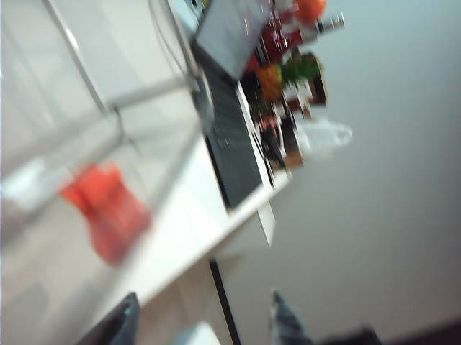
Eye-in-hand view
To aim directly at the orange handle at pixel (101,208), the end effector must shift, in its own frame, down.
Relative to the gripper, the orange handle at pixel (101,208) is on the left.
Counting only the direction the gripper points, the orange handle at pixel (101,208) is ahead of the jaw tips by 9.0 cm.
